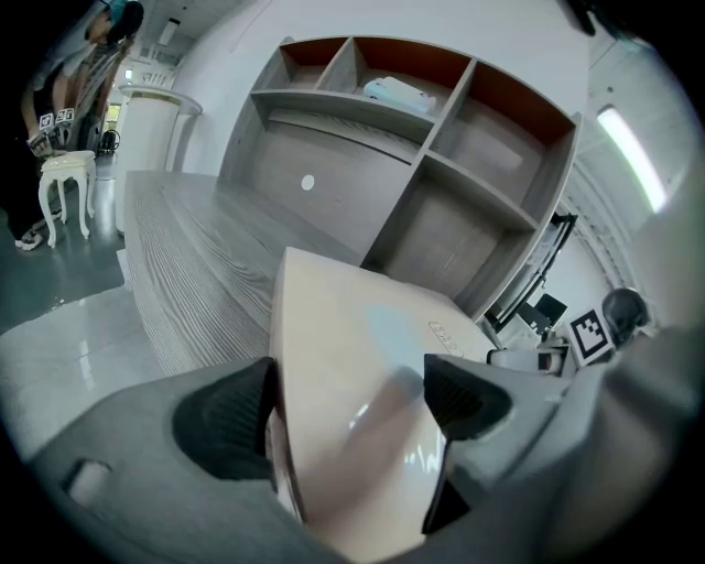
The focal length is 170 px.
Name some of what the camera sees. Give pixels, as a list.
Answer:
- white stool [68, 162]
- folder [354, 386]

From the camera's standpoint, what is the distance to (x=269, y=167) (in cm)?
50.4

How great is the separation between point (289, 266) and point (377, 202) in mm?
364

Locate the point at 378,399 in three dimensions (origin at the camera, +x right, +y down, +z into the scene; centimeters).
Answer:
(1.4, 6.9, 8.3)

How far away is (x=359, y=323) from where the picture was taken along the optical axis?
11.5 centimetres

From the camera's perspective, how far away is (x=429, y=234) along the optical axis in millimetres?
390

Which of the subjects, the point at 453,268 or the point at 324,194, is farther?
the point at 324,194

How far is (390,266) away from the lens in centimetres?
44.9

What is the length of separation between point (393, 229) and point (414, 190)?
0.365 ft

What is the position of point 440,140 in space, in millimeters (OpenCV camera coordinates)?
(186, -300, 271)

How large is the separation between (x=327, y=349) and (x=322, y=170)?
1.682 ft

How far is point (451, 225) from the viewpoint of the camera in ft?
1.196

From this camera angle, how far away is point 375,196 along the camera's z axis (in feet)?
1.346

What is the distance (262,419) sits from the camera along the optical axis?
6.1 centimetres

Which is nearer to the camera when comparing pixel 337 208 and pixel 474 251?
pixel 474 251

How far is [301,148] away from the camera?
44.2cm

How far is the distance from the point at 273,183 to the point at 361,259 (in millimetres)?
466

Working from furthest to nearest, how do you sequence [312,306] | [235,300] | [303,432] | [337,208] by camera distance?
[337,208] > [235,300] > [312,306] > [303,432]
